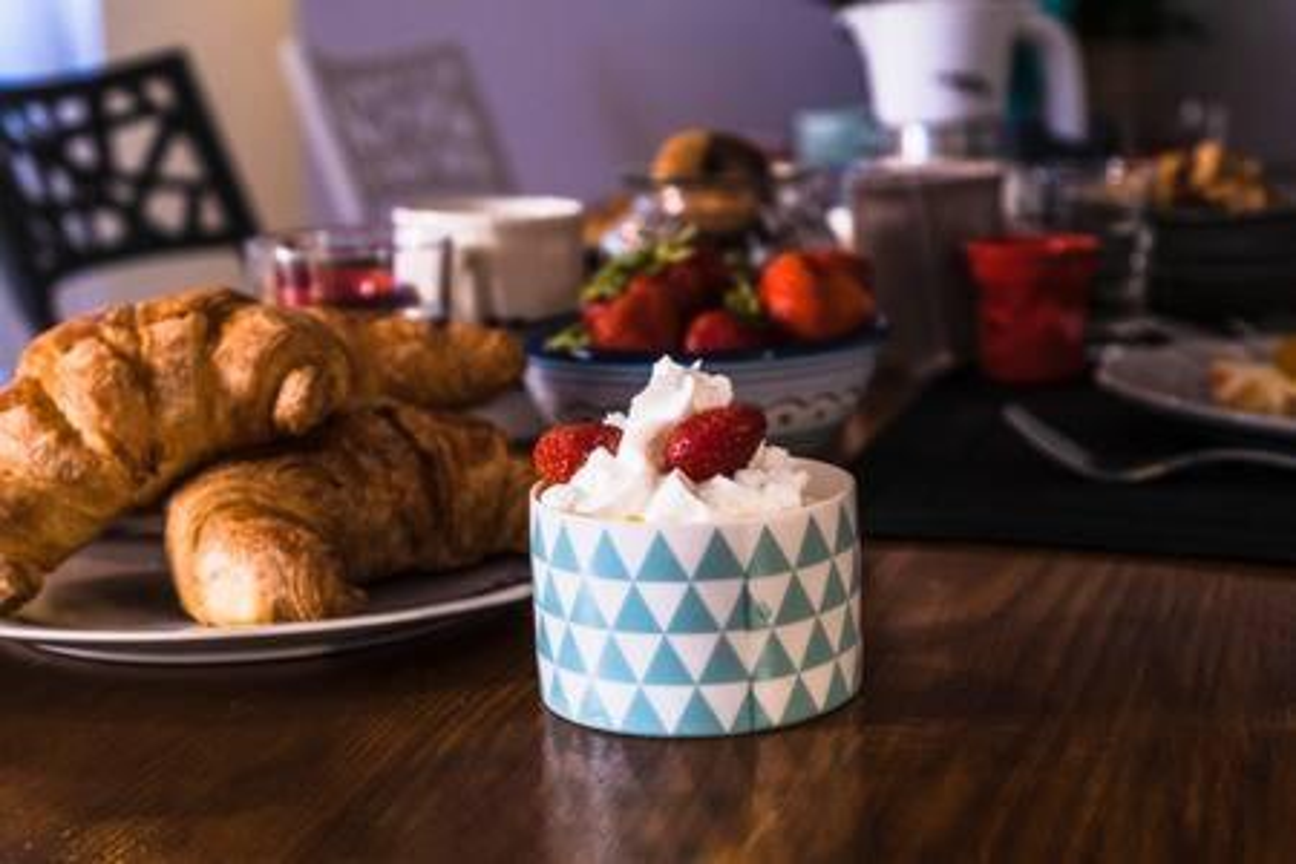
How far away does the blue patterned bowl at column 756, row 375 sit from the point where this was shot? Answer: I'd estimate 44.1 in.
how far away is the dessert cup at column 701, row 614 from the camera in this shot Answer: That's 33.9 in.
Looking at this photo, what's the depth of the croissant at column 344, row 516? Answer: Looks like 37.9 in.
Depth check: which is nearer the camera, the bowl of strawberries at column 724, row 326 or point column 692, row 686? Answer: Point column 692, row 686 is in front.
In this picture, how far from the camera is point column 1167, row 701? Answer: The depth is 35.2 in.
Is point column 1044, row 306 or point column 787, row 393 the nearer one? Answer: That would be point column 787, row 393.
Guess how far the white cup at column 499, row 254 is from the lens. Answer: Estimated at 49.6 in.
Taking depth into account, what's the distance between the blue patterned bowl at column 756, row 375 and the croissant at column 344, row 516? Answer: About 8.7 in.
